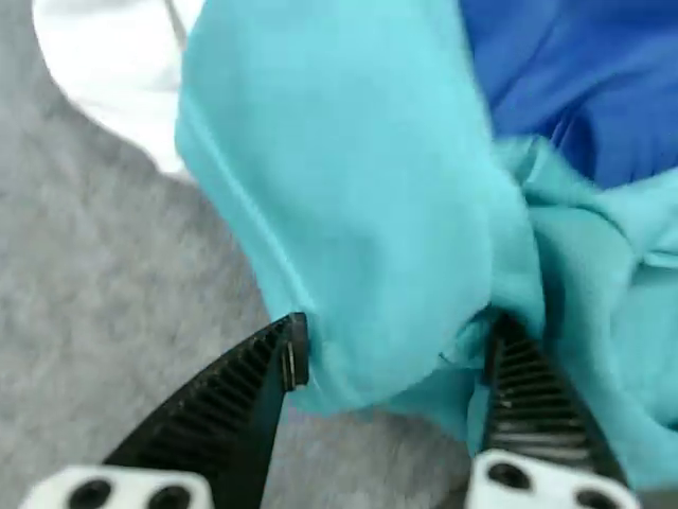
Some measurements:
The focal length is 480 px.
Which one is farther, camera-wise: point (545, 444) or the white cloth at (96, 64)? white cloth at (96, 64)
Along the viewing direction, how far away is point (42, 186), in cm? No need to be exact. 17
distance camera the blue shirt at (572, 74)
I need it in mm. 139
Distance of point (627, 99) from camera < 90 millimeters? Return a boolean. False
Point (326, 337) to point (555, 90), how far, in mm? 97
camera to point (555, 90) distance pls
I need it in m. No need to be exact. 0.14
